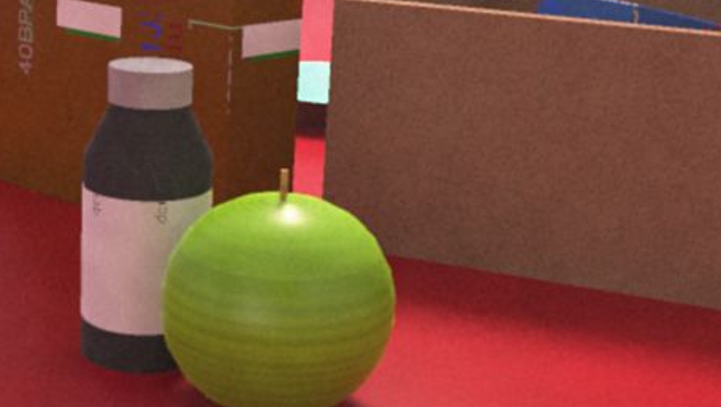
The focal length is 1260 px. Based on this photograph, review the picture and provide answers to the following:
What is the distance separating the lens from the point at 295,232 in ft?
1.32

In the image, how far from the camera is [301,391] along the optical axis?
1.322 ft

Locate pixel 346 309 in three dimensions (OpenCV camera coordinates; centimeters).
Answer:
(-0.5, 3.3, 40.0)

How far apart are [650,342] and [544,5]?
0.21m

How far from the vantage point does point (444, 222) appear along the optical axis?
0.59m

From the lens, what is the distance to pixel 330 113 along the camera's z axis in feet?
1.96

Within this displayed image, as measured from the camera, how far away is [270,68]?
23.34 inches

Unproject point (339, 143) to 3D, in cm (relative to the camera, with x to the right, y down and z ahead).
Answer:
(-1.0, -2.9, 60.1)

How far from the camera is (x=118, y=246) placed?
44.4cm

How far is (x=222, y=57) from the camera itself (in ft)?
1.87

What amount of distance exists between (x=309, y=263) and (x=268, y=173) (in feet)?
0.71

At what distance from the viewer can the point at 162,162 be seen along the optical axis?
17.23 inches
